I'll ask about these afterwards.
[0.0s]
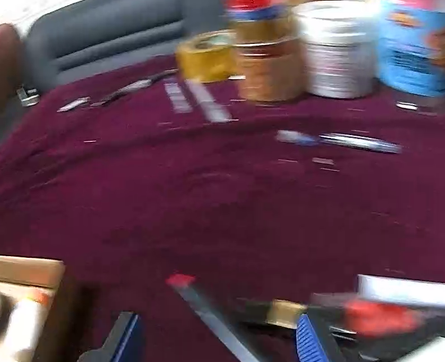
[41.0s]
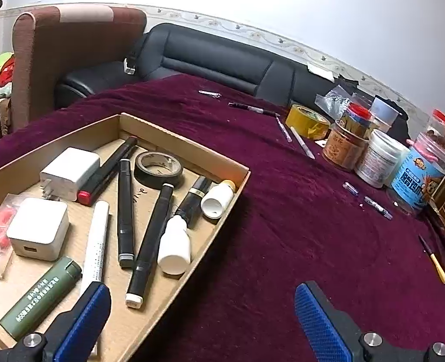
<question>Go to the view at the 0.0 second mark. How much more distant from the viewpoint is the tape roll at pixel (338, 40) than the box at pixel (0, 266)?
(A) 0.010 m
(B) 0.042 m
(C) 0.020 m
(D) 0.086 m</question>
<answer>D</answer>
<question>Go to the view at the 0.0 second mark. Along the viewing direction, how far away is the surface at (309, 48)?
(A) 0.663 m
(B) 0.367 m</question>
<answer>B</answer>
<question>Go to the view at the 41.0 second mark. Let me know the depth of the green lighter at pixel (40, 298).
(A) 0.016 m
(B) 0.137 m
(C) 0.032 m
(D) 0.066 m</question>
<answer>B</answer>
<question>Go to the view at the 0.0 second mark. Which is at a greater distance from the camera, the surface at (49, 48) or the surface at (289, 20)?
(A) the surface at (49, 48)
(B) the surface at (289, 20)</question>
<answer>A</answer>
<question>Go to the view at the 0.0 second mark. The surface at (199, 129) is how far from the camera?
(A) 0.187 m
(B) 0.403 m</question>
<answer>B</answer>
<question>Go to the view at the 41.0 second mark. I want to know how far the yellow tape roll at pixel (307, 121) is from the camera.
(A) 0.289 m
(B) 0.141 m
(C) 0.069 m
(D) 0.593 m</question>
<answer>D</answer>
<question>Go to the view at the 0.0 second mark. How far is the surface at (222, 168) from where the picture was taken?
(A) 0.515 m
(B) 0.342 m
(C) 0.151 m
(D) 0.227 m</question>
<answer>B</answer>
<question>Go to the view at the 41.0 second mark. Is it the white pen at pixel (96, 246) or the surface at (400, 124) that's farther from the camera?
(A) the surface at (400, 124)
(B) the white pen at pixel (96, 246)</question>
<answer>A</answer>
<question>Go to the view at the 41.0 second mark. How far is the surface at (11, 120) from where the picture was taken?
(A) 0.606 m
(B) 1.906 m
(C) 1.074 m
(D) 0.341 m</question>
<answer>C</answer>
